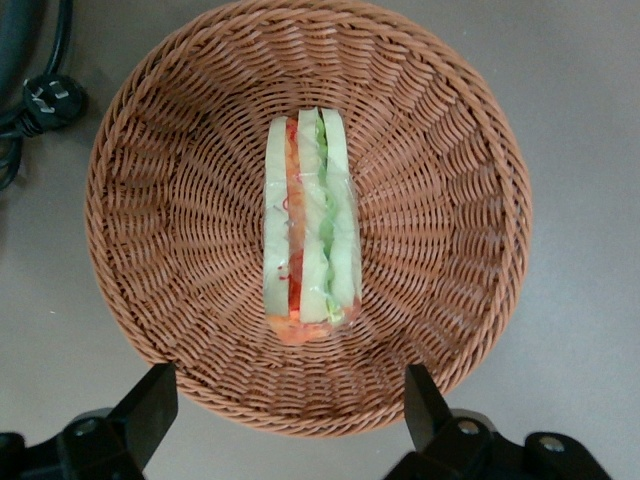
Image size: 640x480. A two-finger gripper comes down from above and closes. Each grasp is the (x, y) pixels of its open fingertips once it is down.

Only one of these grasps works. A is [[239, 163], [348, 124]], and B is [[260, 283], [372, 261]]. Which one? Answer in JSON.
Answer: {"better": "B", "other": "slips"}

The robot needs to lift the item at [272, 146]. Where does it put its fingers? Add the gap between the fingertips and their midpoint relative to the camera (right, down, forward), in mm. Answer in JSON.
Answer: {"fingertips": [[239, 280], [393, 256]], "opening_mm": 83, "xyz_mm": [-5, 12, 204]}

